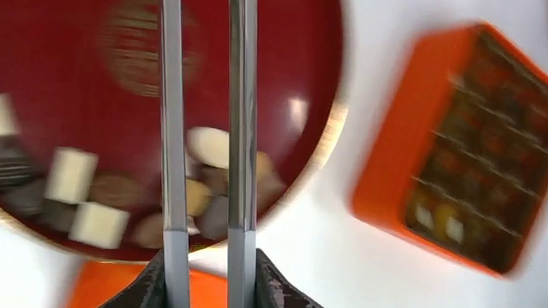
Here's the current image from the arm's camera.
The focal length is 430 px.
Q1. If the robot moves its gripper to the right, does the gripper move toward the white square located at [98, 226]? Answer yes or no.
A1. no

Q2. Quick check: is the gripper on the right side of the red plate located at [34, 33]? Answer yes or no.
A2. yes

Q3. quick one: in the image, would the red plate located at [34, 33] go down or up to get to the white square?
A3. down

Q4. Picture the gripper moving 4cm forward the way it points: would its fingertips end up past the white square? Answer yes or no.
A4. no

